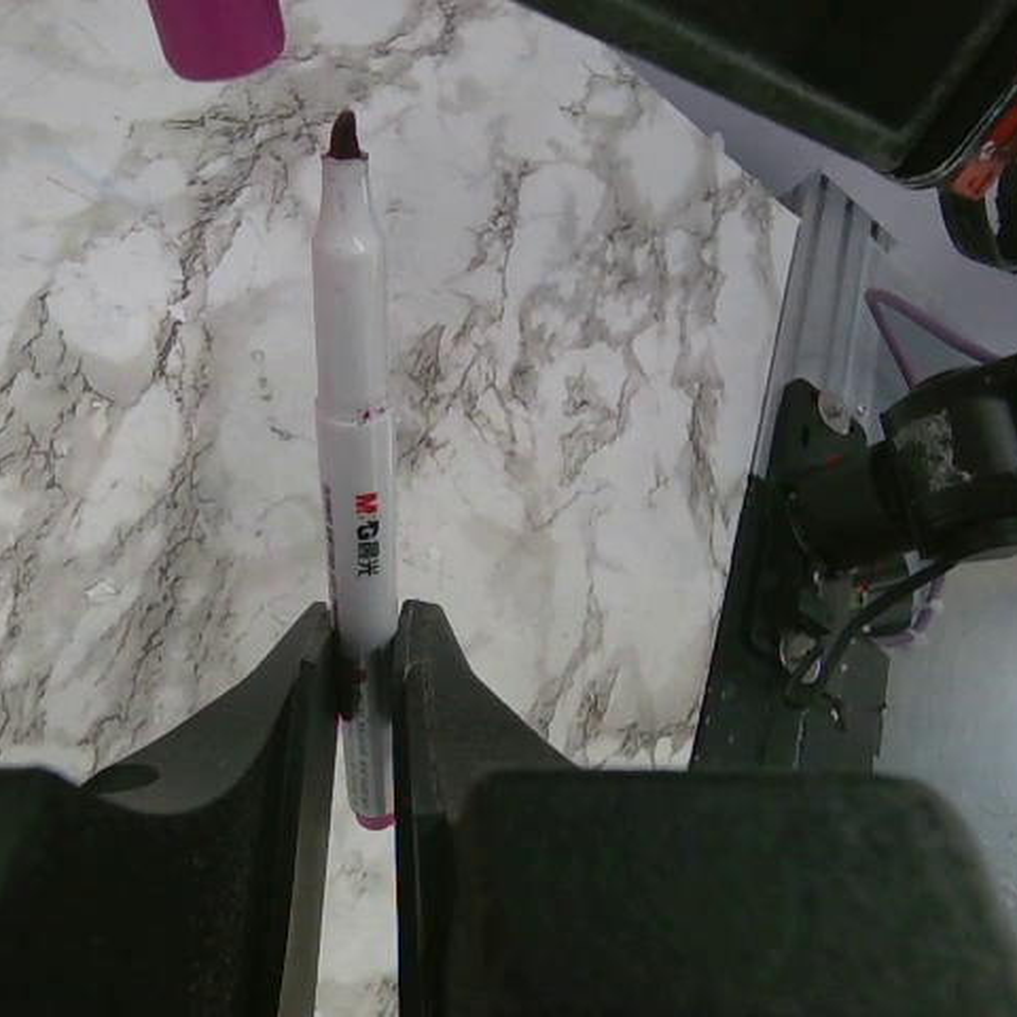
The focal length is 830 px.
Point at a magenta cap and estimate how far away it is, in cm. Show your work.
Pixel: (217, 41)
Edges: (159, 40), (284, 40)
Apparent size = 284 − 159 = 125 px
Actual size ≈ 1.1 cm
Distance = focal length × actual size / apparent size = 830 × 1.1 / 125 = 7.3 cm
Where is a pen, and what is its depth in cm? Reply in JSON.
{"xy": [352, 412], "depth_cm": 10.1}
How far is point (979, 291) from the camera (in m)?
0.653
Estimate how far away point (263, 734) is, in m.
0.087
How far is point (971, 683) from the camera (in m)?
0.529
